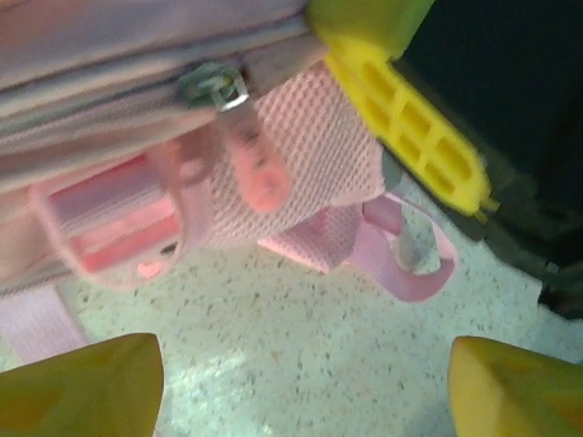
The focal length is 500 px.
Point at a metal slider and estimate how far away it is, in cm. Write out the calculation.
Location: (215, 87)
Opposite edges: (180, 95), (244, 79)
Size in the image = √((244 − 180)² + (95 − 79)²) = 66 px
Actual size ≈ 1.6 cm
Depth = focal length × actual size / size in the image = 500 × 1.6 / 66 = 12.1 cm
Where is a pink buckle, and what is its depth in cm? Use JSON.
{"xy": [120, 239], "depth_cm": 12.8}
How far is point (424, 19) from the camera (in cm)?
9.8
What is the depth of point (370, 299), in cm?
29.7
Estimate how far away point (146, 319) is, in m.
0.233
